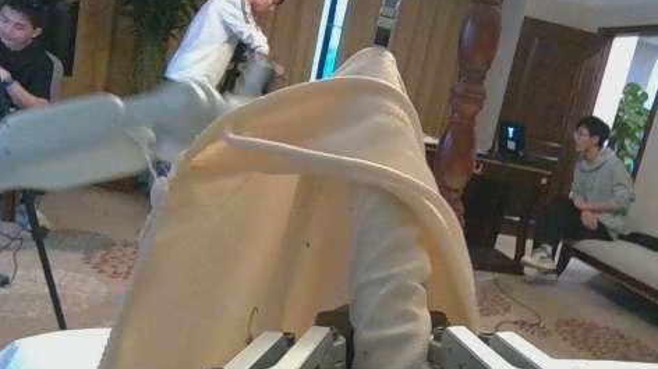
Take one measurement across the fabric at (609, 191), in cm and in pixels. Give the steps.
True size ≈ 48.3 cm
Edges: (577, 159), (628, 209)
Apparent size = √((628 − 577)² + (209 − 159)²) = 71 px
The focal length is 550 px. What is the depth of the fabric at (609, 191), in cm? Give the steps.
Distance from the camera = focal length × true size ÷ apparent size = 550 × 48.3 ÷ 71 = 374.2 cm
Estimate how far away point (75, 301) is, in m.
2.188
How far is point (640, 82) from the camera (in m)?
4.720
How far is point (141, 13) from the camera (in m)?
4.355
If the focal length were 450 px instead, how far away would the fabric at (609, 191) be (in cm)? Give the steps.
Distance from the camera = focal length × true size ÷ apparent size = 450 × 48.3 ÷ 71 = 306.1 cm
